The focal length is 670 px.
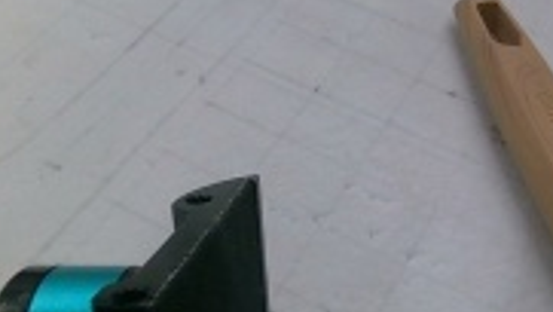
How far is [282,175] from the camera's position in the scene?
179 millimetres

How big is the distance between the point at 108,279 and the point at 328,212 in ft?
0.311

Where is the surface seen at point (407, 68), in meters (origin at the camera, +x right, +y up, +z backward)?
(0.040, 0.027, -0.201)

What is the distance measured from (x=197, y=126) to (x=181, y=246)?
0.358 feet

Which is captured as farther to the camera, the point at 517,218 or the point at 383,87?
the point at 383,87

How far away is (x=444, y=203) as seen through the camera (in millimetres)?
171

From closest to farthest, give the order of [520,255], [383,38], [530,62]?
[520,255] < [530,62] < [383,38]

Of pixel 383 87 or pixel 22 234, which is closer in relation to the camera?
pixel 22 234

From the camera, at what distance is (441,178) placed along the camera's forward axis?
175mm

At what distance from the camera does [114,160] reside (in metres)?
0.185

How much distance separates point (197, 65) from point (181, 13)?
2.3cm

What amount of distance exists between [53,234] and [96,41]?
6.6cm

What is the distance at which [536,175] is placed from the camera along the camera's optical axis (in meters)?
0.161

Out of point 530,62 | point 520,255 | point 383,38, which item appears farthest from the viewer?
point 383,38

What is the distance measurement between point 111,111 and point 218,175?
3.7 cm

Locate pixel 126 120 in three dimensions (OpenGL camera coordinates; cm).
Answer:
(-3.9, 0.9, -19.3)

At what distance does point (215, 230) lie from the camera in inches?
3.47

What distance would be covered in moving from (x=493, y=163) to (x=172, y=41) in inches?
4.04

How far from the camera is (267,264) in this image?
0.163 metres

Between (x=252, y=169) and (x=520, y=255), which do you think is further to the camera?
(x=252, y=169)

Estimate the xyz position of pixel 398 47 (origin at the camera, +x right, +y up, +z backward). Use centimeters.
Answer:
(3.8, 3.4, -20.7)

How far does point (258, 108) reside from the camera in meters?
0.194

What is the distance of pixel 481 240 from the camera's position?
16.3 centimetres
